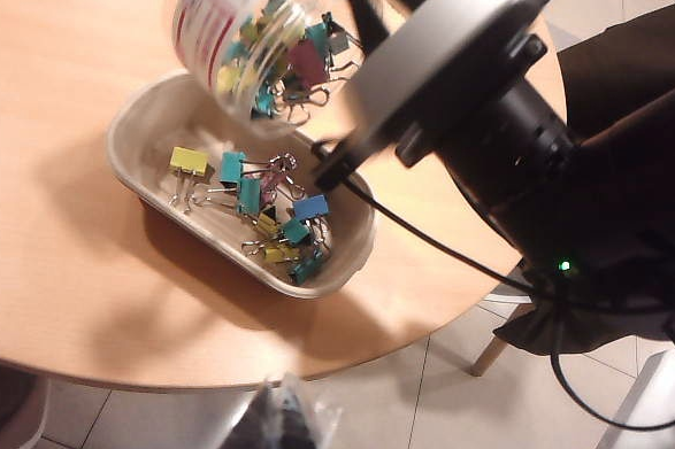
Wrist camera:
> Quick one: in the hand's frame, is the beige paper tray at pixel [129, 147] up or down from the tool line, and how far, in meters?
down: 0.063 m
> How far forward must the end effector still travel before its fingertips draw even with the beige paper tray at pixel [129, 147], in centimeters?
25.6 cm
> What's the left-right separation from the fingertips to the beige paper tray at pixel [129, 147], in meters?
left: 0.124 m
